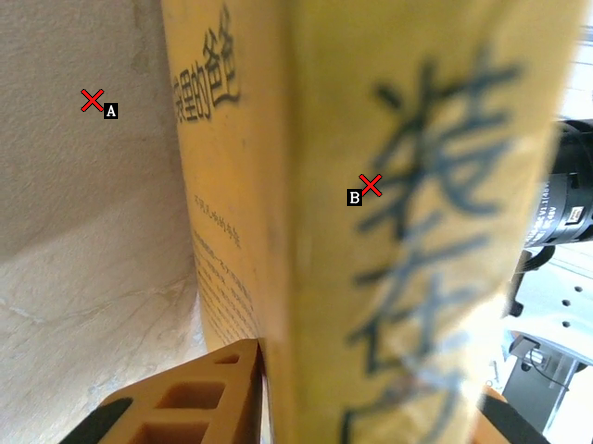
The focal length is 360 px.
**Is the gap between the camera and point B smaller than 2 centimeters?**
No.

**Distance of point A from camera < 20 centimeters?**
Yes.

